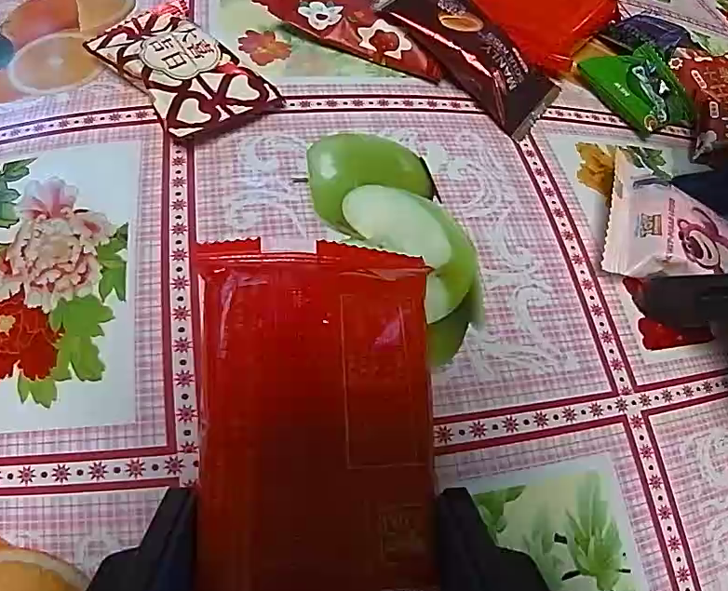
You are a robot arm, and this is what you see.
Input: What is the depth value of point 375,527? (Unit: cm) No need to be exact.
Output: I'd estimate 10 centimetres.
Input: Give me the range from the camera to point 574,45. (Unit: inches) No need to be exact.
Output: 9 inches from the camera.
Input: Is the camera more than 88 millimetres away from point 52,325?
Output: yes
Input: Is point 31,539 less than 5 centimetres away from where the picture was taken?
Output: no
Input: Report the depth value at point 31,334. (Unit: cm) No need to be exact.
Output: 14 centimetres or so.
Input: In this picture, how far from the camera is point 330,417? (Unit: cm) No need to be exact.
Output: Point 330,417 sits about 11 centimetres away.
